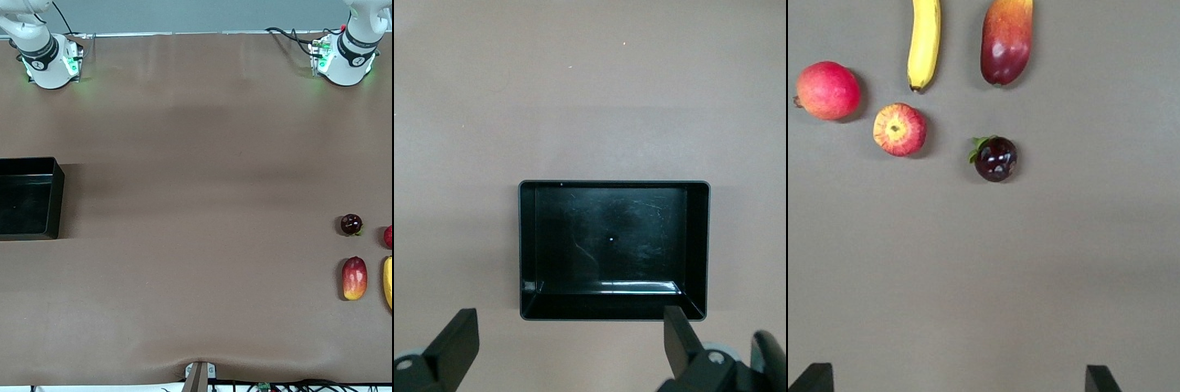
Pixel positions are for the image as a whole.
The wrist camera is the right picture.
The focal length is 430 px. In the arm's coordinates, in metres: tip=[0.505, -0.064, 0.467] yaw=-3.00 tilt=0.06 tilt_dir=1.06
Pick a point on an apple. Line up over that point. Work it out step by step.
Apple: at (899, 128)
Spot straight below the gripper: (990, 224)
Offset right in the image ≈ -0.112 m
Offset up in the image ≈ 0.137 m
Image right, in the arm's axes = (cos(yaw), sin(yaw)) = (cos(-3.00), sin(-3.00)) = (-0.990, -0.141)
Image up, in the arm's axes = (-sin(yaw), cos(yaw)) = (0.141, -0.990)
Move = offset right × image right + offset up × image up = -0.112 × (-0.990, -0.141) + 0.137 × (0.141, -0.990) = (0.130, -0.120) m
New position = tip + move = (0.505, -0.064) + (0.130, -0.120) = (0.635, -0.184) m
Length of the move = √(0.130² + (-0.120)²) = 0.177 m
Lined up before moving (within 0.02 m)? 0.177 ≥ 0.02, so no
